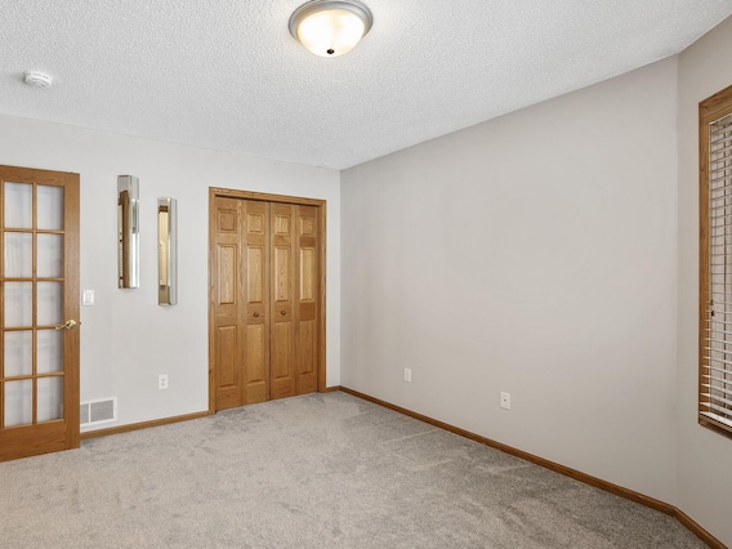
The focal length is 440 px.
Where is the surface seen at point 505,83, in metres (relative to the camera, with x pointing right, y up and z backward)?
(0.85, 1.17, -2.75)

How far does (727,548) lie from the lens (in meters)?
2.08

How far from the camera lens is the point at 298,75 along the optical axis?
2593mm

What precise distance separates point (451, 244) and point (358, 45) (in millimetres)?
1888

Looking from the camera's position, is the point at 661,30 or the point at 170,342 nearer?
the point at 661,30

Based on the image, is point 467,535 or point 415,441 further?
point 415,441

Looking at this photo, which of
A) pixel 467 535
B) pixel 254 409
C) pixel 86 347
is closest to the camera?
pixel 467 535

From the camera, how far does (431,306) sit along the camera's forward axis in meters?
3.94

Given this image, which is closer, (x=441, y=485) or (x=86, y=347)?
(x=441, y=485)

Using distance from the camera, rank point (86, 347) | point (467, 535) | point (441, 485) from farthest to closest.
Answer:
point (86, 347)
point (441, 485)
point (467, 535)

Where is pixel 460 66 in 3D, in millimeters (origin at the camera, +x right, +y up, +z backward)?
(528, 1166, -2510)

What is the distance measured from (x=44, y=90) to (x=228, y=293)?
220 cm

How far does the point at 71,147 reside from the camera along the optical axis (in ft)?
11.2

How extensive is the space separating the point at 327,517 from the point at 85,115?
3202mm

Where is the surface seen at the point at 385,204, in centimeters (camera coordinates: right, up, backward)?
(19, 70, -443)

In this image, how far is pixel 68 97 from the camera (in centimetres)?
284

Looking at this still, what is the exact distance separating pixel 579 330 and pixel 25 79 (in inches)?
146

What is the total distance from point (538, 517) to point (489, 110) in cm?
260

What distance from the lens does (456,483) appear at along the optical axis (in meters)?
2.79

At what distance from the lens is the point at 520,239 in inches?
126

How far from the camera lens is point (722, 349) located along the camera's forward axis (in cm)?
221

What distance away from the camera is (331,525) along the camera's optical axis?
232 cm

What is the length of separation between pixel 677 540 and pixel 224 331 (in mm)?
3640
